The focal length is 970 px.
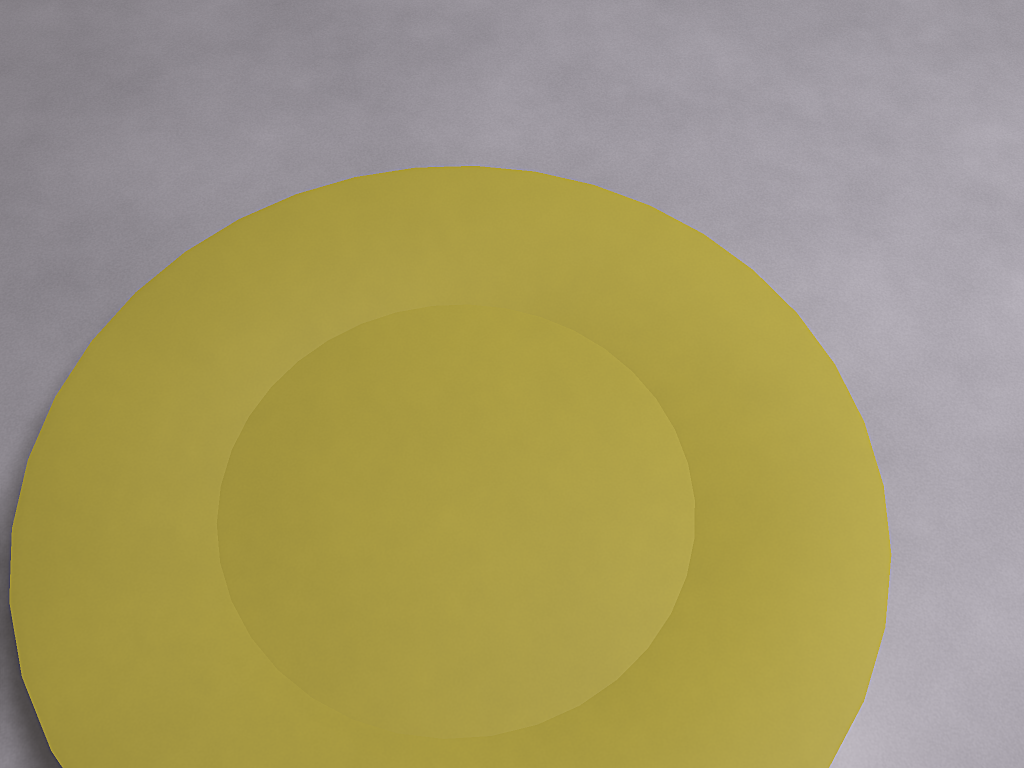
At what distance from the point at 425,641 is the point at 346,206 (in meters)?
0.151

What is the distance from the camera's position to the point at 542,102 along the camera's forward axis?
383mm

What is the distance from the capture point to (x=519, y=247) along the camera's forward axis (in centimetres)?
32.8

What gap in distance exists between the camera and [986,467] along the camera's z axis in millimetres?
298

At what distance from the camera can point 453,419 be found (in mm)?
298

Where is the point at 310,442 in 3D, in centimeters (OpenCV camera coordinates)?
(-6.1, 1.8, 29.3)

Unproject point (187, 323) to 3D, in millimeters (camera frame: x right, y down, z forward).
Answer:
(-102, -19, 305)

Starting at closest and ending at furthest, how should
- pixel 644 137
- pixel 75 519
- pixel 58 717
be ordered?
1. pixel 58 717
2. pixel 75 519
3. pixel 644 137

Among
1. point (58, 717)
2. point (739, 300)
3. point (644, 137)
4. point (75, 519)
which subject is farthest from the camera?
point (644, 137)

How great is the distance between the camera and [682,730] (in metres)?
0.243

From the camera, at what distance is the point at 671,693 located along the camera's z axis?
250mm

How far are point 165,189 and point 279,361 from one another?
94mm

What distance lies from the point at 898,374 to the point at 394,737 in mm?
194

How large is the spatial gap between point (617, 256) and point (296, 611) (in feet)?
0.502

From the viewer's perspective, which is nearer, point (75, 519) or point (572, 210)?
point (75, 519)

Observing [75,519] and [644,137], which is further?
[644,137]

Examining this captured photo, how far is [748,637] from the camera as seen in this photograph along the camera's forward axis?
256 millimetres

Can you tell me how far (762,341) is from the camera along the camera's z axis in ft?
0.999

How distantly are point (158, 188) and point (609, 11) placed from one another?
20.1 centimetres

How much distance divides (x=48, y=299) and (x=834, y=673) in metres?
0.270

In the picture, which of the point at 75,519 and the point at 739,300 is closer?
the point at 75,519

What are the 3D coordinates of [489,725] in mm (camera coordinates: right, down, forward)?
(-6, 88, 249)

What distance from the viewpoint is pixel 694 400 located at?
0.300 meters
